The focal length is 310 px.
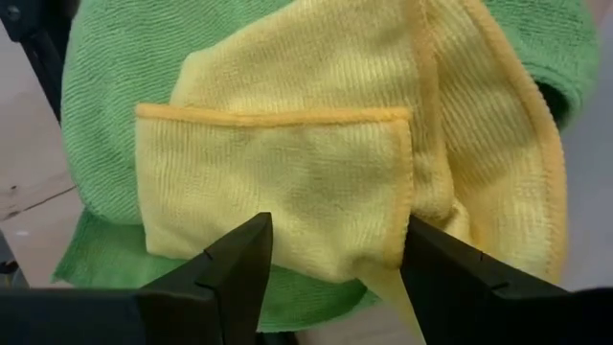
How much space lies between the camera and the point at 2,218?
234mm

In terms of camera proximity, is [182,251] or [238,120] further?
[182,251]

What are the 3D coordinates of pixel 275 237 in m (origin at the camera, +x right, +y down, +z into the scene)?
(-0.012, 0.022, 0.113)

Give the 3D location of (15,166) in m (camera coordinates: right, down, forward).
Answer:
(-0.214, -0.007, 0.224)

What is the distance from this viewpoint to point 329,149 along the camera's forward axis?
0.327ft

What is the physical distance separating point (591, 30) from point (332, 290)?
0.146m

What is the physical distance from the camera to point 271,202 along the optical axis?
11.4cm

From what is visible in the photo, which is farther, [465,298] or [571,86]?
[571,86]

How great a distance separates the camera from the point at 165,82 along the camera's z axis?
150 mm

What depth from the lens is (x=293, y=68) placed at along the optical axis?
111 mm

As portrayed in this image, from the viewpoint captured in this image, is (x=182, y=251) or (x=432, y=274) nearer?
(x=432, y=274)

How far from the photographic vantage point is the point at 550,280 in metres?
0.094

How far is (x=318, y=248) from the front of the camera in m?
0.108

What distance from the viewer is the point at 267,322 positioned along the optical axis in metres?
0.152

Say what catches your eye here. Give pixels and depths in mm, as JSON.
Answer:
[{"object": "yellow towel", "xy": [316, 172], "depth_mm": 104}, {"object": "green towel", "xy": [124, 105], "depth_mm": 151}]

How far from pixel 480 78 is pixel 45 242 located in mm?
296

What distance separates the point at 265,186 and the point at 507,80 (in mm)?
85
